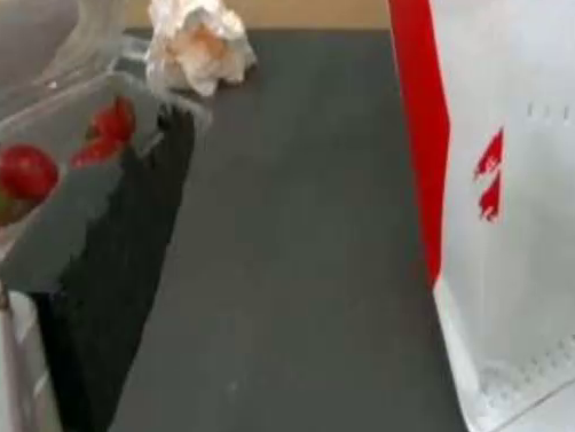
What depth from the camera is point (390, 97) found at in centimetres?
41.3

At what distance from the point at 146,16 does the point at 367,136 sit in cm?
33.0

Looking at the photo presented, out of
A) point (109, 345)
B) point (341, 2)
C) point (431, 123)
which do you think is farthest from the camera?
point (341, 2)

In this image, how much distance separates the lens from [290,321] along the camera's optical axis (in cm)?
26.6

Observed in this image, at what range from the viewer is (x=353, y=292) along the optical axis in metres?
0.273

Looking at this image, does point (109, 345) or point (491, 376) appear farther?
point (491, 376)

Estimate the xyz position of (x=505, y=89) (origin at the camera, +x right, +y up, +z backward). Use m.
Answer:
(0.065, 0.028, -0.158)

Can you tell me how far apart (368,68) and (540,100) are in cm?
30.7

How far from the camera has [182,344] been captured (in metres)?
0.266

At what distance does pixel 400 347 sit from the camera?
0.246 m

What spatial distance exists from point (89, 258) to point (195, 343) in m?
0.178

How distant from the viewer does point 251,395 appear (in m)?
0.241

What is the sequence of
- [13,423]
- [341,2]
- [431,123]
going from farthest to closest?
[341,2] > [431,123] > [13,423]

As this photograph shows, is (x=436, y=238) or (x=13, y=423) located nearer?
(x=13, y=423)

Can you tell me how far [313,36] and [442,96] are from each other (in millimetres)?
350

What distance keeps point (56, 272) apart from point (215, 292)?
0.659 feet

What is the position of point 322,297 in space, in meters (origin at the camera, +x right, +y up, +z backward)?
(0.018, -0.029, -0.275)

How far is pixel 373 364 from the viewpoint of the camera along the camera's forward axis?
0.242 metres

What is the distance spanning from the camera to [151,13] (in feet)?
1.645

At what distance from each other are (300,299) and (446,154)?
11.2 centimetres

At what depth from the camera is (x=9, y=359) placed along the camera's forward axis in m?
0.075

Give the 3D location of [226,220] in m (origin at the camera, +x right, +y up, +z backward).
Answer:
(-0.034, -0.001, -0.327)

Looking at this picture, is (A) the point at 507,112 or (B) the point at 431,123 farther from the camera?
(B) the point at 431,123
